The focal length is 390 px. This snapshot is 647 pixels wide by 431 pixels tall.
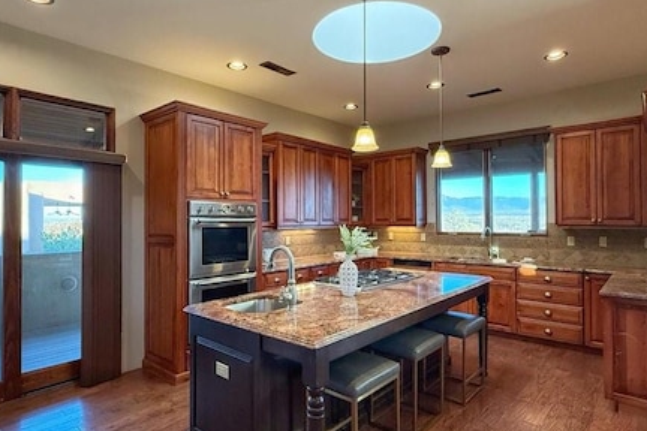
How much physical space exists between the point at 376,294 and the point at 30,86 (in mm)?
3278

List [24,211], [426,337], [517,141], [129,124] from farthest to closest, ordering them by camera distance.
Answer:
[517,141] → [129,124] → [24,211] → [426,337]

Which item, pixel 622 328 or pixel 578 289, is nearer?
pixel 622 328

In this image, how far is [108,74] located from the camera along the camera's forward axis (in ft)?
12.6

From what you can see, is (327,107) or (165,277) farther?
(327,107)

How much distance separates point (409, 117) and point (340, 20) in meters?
3.00

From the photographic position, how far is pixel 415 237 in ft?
20.2

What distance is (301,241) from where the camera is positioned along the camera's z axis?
5.74 metres

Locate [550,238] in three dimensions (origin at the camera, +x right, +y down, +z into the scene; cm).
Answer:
(286, 31, 486)

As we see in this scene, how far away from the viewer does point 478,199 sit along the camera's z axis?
5.52 meters

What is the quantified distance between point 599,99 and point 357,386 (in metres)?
4.53

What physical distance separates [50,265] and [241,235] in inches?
66.0

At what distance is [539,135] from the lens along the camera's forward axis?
4.96m

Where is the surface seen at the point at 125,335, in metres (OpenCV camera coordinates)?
(-1.92, 1.18, 3.79)

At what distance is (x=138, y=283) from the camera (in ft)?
12.8

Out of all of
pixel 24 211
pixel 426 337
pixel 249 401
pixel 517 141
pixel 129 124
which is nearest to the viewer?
pixel 249 401

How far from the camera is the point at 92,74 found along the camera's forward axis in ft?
12.2

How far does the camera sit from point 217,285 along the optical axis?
3816 millimetres

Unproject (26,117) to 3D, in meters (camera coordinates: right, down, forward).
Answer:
(-2.46, -0.80, 3.41)

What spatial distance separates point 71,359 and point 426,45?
167 inches

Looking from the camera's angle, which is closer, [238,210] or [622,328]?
[622,328]

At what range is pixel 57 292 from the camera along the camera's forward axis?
3492 millimetres

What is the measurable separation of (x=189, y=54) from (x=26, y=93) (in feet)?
4.48
